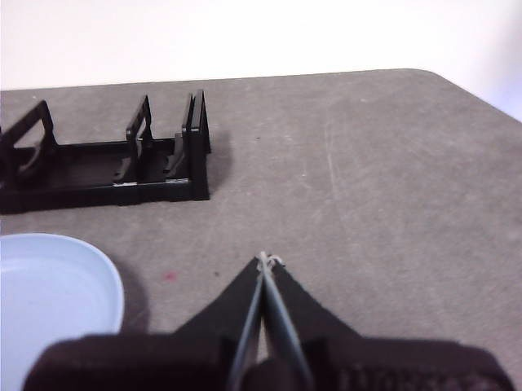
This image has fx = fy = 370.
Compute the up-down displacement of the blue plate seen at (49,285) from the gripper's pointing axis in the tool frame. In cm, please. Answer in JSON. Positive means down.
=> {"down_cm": 9.4}
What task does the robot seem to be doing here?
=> It may be about to put the round dish into the black rack, though the gripper isn't holding anything yet.
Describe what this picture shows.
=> A dark gripper reaches in at the bottom over a grey-brown tabletop that holds a black rack with upright slots and, at the left edge, a pale blue round plate or dish.
